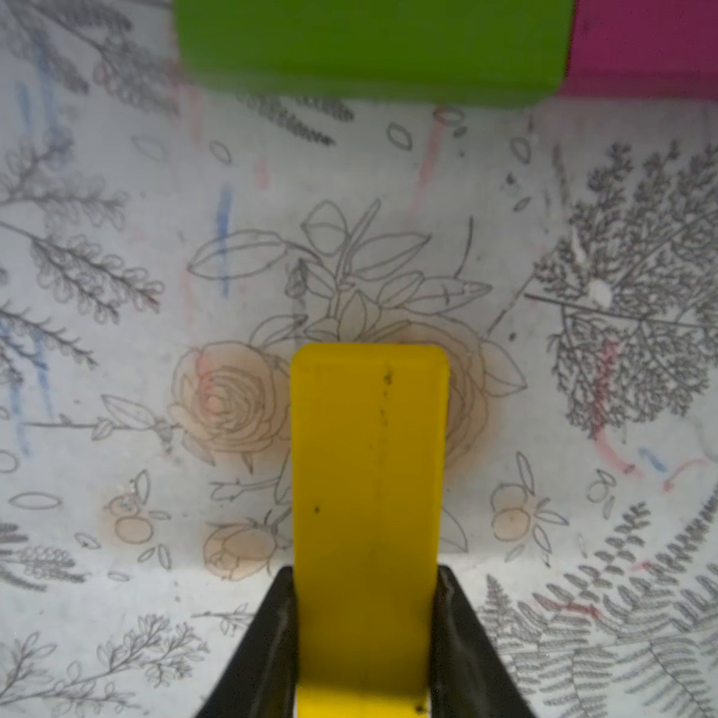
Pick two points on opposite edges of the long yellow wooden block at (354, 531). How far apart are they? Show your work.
Physical size: about 2.9 cm
Opposite edges: (294, 531), (438, 531)
Size in the image = 438 - 294 = 144 px
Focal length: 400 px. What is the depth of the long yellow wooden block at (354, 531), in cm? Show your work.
Distance = focal length * physical size / size in the image = 400 * 2.9 / 144 = 8.1 cm
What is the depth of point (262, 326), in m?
0.09
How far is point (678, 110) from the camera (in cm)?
8.2
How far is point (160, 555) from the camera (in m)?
0.10
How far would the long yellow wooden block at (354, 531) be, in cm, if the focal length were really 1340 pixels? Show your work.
Distance = focal length * physical size / size in the image = 1340 * 2.9 / 144 = 27.0 cm
